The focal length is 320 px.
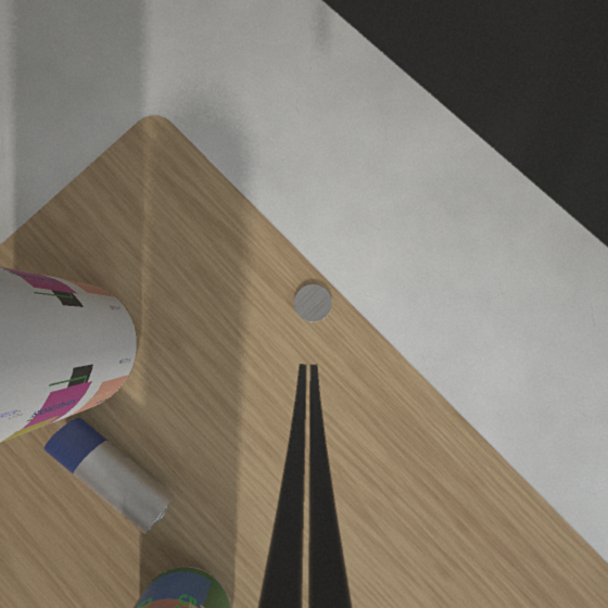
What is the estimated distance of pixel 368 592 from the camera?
18.3 cm

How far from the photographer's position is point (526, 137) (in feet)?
3.071

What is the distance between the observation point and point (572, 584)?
0.606 ft

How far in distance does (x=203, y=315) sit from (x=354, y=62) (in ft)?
0.611

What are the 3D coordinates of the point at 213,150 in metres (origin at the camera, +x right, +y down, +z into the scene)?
(-0.056, -0.096, 0.201)

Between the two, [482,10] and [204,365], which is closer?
[204,365]

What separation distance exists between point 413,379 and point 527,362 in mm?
70

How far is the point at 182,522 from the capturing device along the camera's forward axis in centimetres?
18.5

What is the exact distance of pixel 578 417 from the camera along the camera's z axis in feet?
0.629

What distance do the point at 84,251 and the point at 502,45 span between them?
1.280 metres

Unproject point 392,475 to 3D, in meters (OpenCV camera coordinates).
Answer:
(0.052, 0.100, 0.188)

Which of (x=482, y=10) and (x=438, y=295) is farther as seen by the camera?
(x=482, y=10)

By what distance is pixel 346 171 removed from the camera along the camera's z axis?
0.658ft

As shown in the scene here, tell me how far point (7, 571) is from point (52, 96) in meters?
0.283

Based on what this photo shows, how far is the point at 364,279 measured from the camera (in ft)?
0.643

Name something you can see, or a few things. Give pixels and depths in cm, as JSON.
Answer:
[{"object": "battery", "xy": [110, 473], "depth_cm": 16.8}, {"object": "coin", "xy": [313, 303], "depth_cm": 19.2}]

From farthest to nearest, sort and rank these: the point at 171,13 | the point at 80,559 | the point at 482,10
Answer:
the point at 482,10 → the point at 171,13 → the point at 80,559

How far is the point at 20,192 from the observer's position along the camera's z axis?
0.649 feet
